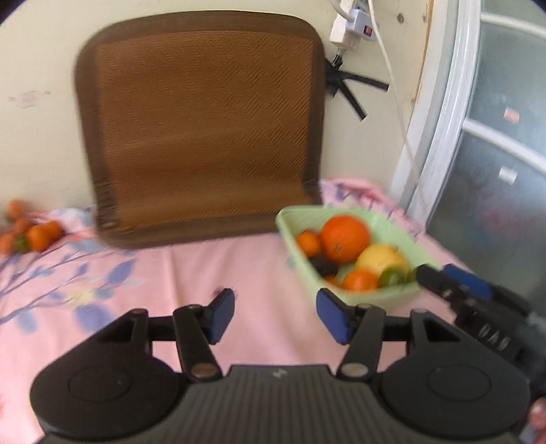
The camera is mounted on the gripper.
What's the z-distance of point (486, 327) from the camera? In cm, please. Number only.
9.7
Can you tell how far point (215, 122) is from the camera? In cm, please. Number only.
34.1
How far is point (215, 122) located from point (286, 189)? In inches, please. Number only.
6.8
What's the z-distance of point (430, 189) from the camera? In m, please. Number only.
0.503
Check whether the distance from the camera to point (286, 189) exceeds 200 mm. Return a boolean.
True
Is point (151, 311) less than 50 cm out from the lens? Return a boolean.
True
